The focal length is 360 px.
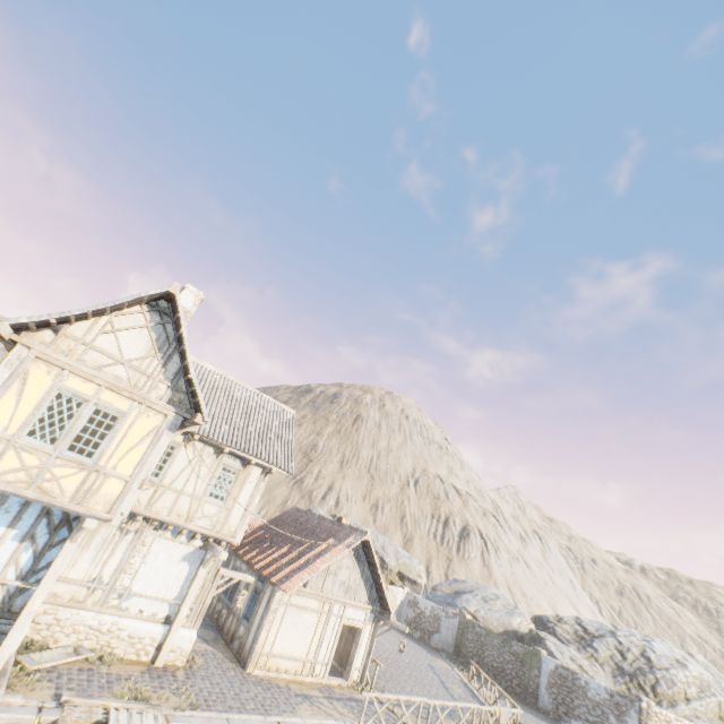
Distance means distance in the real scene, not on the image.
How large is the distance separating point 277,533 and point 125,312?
1451 centimetres

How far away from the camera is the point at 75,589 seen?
11.3 metres

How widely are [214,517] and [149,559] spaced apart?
233 cm

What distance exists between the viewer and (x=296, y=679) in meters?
14.6

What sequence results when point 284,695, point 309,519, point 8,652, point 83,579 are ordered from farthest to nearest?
point 309,519 > point 284,695 > point 83,579 > point 8,652

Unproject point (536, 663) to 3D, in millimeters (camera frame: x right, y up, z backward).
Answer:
(11927, -20573, -24703)

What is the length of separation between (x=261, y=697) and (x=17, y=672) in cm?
717

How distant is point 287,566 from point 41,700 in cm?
870

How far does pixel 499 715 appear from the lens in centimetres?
1633

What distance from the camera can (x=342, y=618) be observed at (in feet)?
53.3

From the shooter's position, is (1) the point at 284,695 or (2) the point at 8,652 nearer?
(2) the point at 8,652

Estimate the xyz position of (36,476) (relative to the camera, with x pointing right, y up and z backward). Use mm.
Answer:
(-7595, -2681, -8453)

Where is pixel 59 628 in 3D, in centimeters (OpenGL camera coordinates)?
(-900, -792, -1077)

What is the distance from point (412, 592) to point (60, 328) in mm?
35214

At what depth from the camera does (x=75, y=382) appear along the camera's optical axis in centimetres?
915

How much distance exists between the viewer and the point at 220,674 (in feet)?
41.8

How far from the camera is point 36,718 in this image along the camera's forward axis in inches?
309

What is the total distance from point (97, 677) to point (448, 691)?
18.6 metres

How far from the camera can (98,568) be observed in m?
11.7

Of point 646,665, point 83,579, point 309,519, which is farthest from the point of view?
point 646,665

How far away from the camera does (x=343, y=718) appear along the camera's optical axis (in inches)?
510

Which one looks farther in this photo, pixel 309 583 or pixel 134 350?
pixel 309 583

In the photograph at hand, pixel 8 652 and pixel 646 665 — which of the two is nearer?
pixel 8 652
